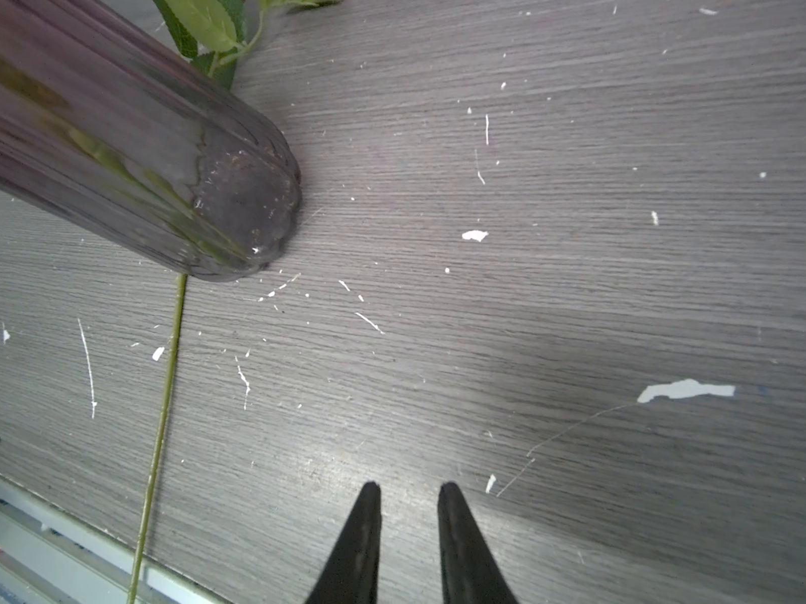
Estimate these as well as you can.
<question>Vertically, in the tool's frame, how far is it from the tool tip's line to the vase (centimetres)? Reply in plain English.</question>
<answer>Measured in the wrist cam image, the vase's vertical distance from the end effector's aim line is 7.9 centimeters up.</answer>
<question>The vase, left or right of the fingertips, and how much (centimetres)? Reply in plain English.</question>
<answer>Measured left/right from the fingertips, the vase sits 13.1 centimeters left.</answer>
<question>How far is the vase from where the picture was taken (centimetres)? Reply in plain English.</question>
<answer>From the look of it, the vase is 14.7 centimeters from the camera.</answer>
